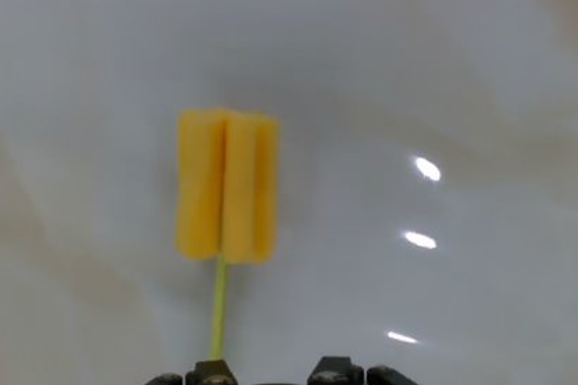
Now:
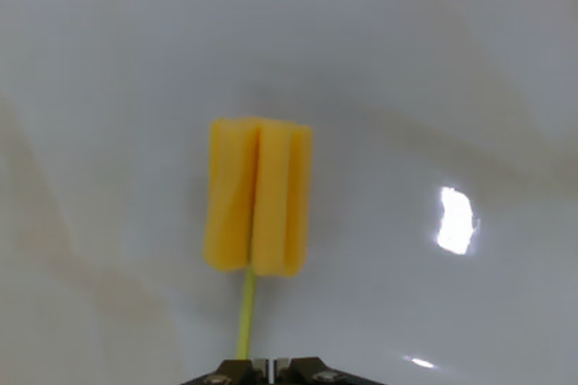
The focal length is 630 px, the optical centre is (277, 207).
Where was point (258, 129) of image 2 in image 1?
[224, 121]
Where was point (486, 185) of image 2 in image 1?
[453, 168]
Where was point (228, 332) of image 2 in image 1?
[201, 320]
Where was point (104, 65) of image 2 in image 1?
[72, 53]
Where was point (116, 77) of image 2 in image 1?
[85, 65]
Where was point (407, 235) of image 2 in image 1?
[376, 219]
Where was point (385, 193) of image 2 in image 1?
[354, 178]
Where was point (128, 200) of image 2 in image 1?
[100, 189]
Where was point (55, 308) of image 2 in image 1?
[32, 295]
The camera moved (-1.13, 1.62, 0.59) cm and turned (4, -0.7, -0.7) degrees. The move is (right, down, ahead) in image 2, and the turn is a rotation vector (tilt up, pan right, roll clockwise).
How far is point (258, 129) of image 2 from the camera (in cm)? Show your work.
In image 1: (224, 121)
Lens distortion: small
Without the rotation = (224, 121) rotated by (-4, 0.7, 0.7) degrees = (233, 165)
Disparity in y = 165 - 129 = 36 px
Pixels from centre = 165 - 207 = -42 px
Depth = (focal length * move down - pixels from centre * move ahead) / disparity = (630 * 1.62 - (-42) * 0.59) / 36 = (1020.6 - (-24.78)) / 36 = 1045.38 / 36 = 29.0 cm
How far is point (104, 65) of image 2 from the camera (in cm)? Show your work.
In image 1: (72, 53)
Lens distortion: small
Without the rotation = (72, 53) rotated by (-4, 0.7, 0.7) degrees = (85, 97)
Disparity in y = 97 - 65 = 32 px
Pixels from centre = 97 - 207 = -110 px
Depth = (focal length * move down - pixels from centre * move ahead) / disparity = (630 * 1.62 - (-110) * 0.59) / 32 = (1020.6 - (-64.9)) / 32 = 1085.5 / 32 = 33.9 cm
